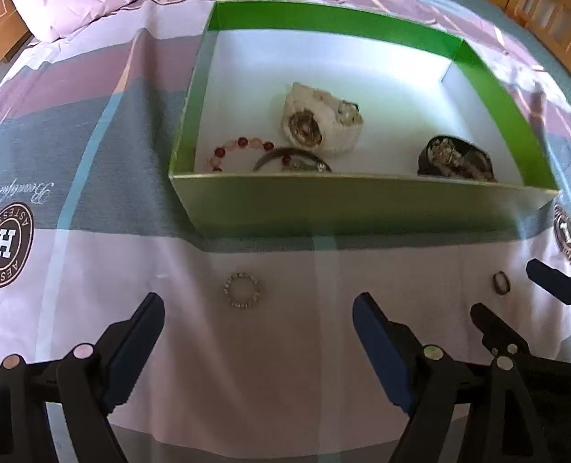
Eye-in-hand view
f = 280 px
How much farther from the camera is pixel column 61, row 71 than pixel column 221, row 271? approx. 7.5 cm
How much farther from the camera is pixel column 158, row 102 than the green cardboard box at column 348, row 205? approx. 7.6 cm
How much farther from the camera is pixel column 375, row 267 than pixel column 225, row 185? approx. 5.9 cm
Along the viewing direction, how far away is pixel column 393, row 132? approx. 23.0 cm
Let me know the depth of pixel column 226, row 63. approx. 24.4 cm
Pixel column 226, row 63 from the green cardboard box at column 348, row 205, distance? approx. 20.9 cm
